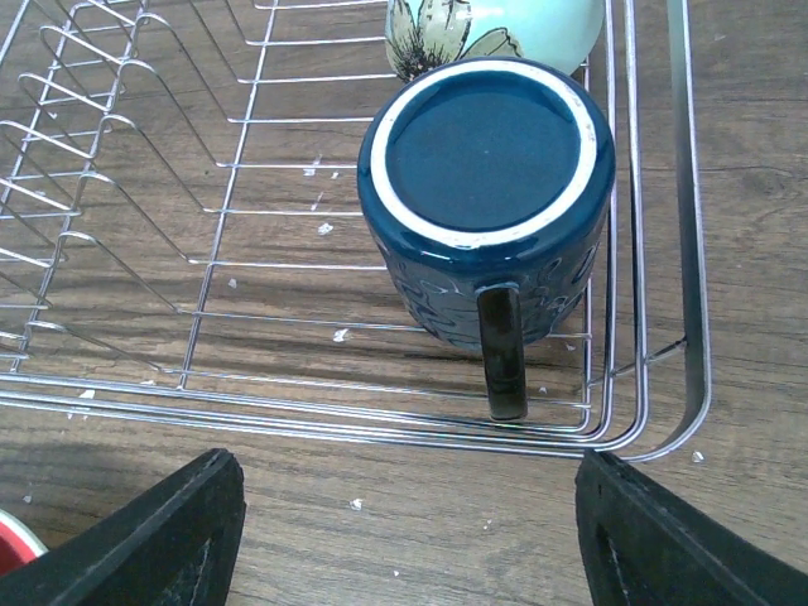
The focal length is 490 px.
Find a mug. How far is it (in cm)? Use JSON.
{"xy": [431, 34], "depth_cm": 23.9}
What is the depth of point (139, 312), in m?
0.299
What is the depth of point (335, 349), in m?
0.265
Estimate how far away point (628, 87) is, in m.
0.274
